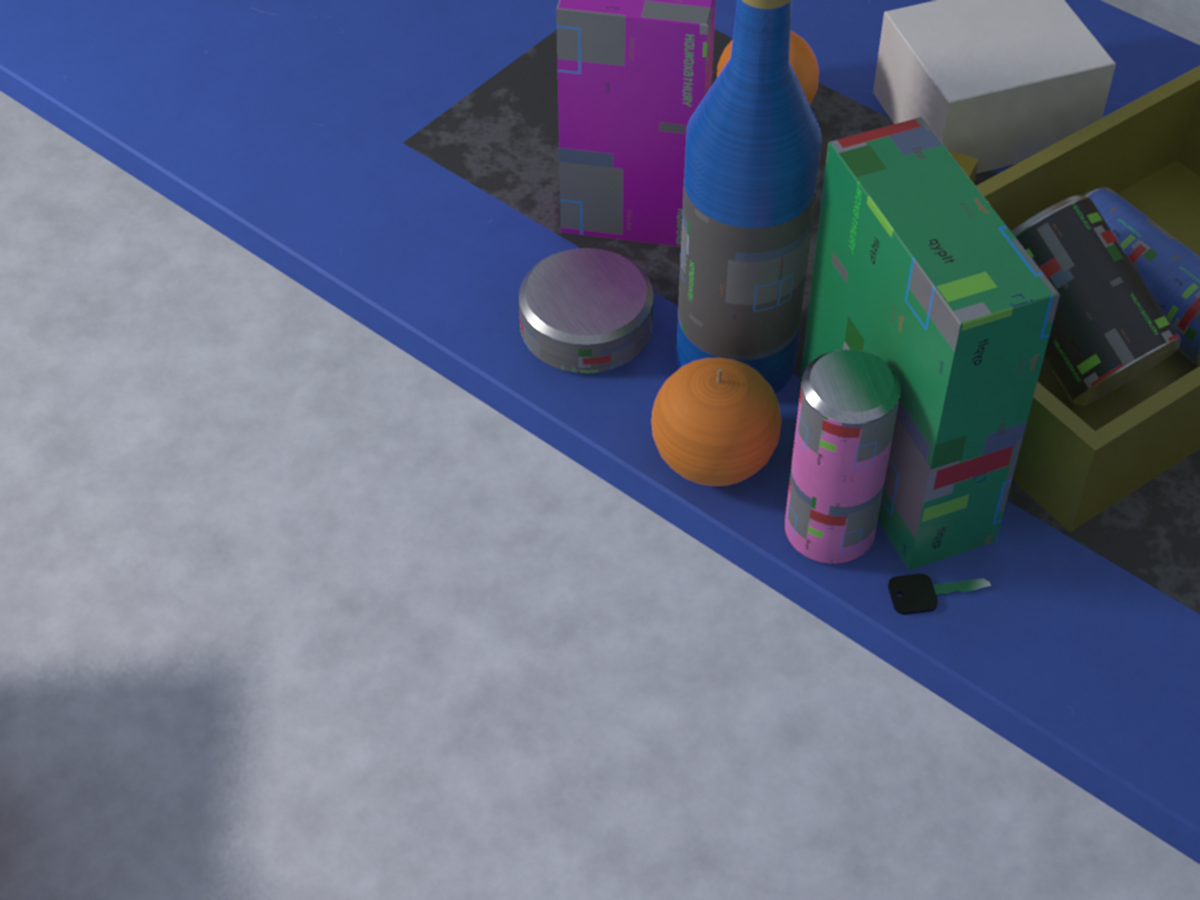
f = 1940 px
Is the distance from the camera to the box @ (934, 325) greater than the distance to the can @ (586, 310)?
No.
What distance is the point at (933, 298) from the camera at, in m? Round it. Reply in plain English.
About 1.0 m.
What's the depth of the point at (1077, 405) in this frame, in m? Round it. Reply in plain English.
Roughly 1.2 m.
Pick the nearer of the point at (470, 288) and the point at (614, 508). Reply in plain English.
The closer one is the point at (470, 288).
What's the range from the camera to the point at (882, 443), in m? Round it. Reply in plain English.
It's about 1.1 m away.
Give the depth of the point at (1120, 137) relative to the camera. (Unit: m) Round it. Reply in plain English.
1.3 m, roughly.
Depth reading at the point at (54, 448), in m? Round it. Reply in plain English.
About 2.4 m.
